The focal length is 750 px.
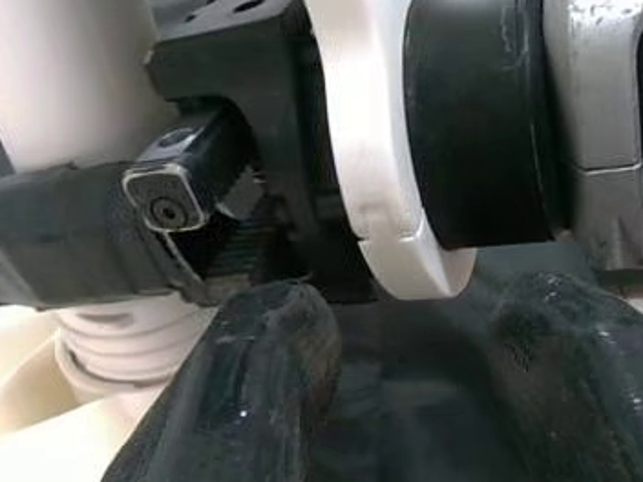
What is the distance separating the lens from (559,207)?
105mm

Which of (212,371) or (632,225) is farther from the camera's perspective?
(632,225)

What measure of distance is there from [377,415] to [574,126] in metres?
0.121

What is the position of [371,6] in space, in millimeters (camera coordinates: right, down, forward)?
(6, -30, 95)

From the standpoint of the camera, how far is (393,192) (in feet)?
0.321

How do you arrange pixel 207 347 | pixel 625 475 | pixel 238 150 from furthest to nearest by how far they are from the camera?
pixel 238 150 > pixel 207 347 > pixel 625 475

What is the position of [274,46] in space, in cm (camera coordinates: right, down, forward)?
(-0.7, -2.7, 10.5)

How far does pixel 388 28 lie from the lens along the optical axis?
3.86 inches

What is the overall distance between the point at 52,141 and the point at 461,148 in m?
0.074

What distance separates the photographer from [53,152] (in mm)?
133

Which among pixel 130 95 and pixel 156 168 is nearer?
pixel 156 168

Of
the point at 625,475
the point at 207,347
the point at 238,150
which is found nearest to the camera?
the point at 625,475

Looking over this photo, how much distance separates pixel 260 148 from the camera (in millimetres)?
110

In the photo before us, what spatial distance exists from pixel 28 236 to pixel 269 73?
0.049m

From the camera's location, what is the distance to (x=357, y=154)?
98 mm

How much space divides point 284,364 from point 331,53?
0.042 metres

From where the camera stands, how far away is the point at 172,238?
10.8cm

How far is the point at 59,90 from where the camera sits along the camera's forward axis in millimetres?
130

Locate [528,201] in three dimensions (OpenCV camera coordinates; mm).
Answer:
(29, -5, 102)

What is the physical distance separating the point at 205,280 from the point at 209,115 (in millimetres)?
25

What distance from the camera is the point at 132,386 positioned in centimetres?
15.4

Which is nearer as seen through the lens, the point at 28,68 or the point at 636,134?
the point at 636,134
